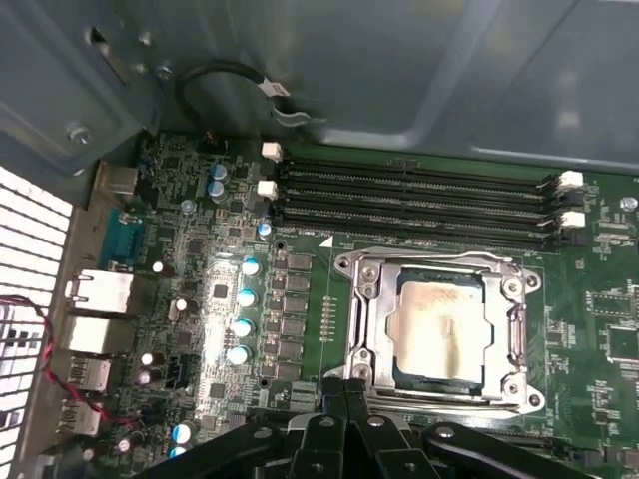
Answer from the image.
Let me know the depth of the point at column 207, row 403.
About 7.2 in from the camera.
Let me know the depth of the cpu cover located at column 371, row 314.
About 7.3 in from the camera.
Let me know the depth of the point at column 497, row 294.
About 7.4 in from the camera.
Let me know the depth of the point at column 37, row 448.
About 6.0 in from the camera.
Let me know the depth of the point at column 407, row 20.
About 5.1 in from the camera.
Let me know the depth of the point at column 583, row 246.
About 7.2 in from the camera.
